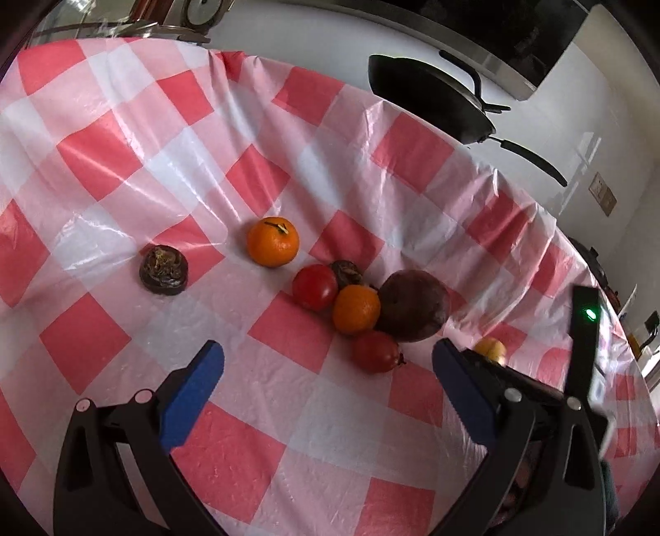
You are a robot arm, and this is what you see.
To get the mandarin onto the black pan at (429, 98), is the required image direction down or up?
up

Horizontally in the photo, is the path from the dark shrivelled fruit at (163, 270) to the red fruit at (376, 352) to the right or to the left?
right

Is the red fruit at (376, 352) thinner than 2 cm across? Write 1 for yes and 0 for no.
0

